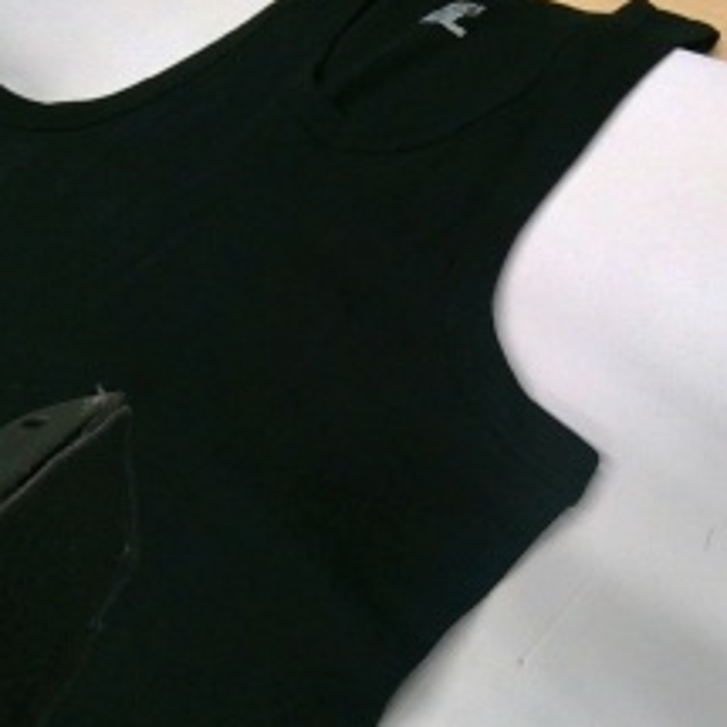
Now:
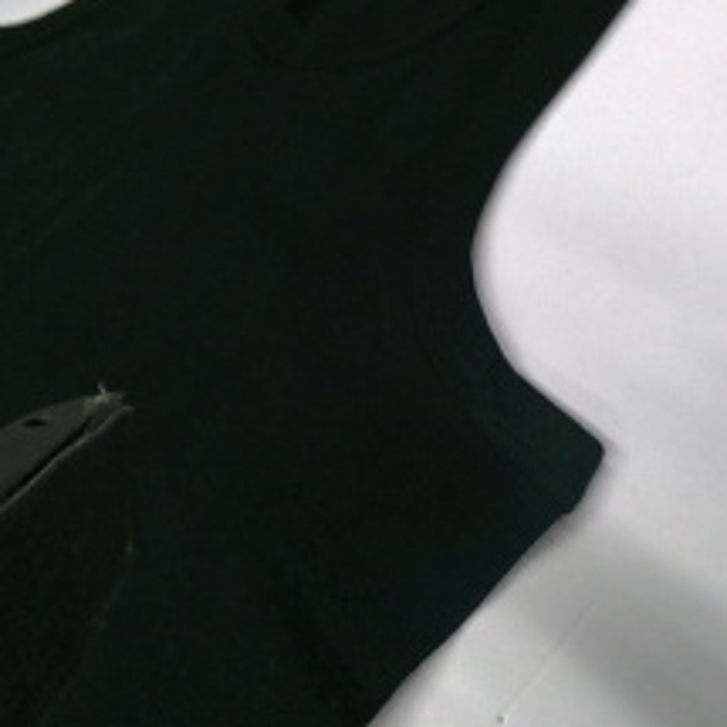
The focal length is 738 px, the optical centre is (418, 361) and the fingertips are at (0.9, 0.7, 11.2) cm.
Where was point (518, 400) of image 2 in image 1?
[529, 418]
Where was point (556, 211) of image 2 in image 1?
[556, 274]
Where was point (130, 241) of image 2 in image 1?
[204, 287]
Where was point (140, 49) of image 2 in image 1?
[204, 127]
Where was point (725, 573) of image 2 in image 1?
[697, 554]
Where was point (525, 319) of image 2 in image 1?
[533, 356]
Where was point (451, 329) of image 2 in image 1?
[475, 362]
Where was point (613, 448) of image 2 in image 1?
[606, 457]
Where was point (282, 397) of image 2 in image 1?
[337, 414]
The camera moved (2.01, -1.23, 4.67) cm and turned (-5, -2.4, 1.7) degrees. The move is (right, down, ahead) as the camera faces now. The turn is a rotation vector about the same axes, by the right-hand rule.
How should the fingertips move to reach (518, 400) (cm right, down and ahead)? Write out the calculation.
Same point in image 1: (529, 418)
Lens distortion: small
With the camera's turn undone = (529, 418) rotated by (5, 2.4, -1.7) degrees = (561, 350)
Shift in y = 350 - 400 = -50 px
Pixels from centre = 350 - 361 = -11 px
Depth = (focal length · move down - pixels from centre · move ahead) / shift = (738 · (-1.23) - (-11) · 4.67) / (-50) = (-907.74 - (-51.37)) / (-50) = -856.37 / (-50) = 17.1 cm
Right of the camera = (x - centre x) · depth / focal length = (518 - 418) · 17.1 / 738 = 2.3 cm
Down from the camera = (y - centre y) · depth / focal length = (400 - 361) · 17.1 / 738 = 0.9 cm
From the fingertips = (right, down, depth) - fingertips = (2.3, 0.9, 17.1) - (0.9, 0.7, 11.2) = (1.4, 0.2, 5.9) cm
Would closing now pinch that exact spot? no
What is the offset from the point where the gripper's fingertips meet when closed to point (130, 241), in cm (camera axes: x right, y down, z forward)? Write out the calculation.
Same point in image 1: (204, 287)
Lens distortion: small
With the camera's turn undone = (204, 287) rotated by (5, 2.4, -1.7) degrees = (232, 228)
Shift in x = 232 - 130 = 102 px
Pixels from centre = 232 - 418 = -186 px
Depth = (focal length · move right - pixels from centre · move ahead) / shift = (738 · 2.01 - (-186) · 4.67) / 102 = (1483.38 - (-868.62)) / 102 = 2352 / 102 = 23.1 cm
Right of the camera = (x - centre x) · depth / focal length = (130 - 418) · 23.1 / 738 = -9.0 cm
Down from the camera = (y - centre y) · depth / focal length = (241 - 361) · 23.1 / 738 = -3.8 cm
From the fingertips = (right, down, depth) - fingertips = (-9.0, -3.8, 23.1) - (0.9, 0.7, 11.2) = (-9.9, -4.5, 11.9) cm
Would closing now pinch that exact spot? no
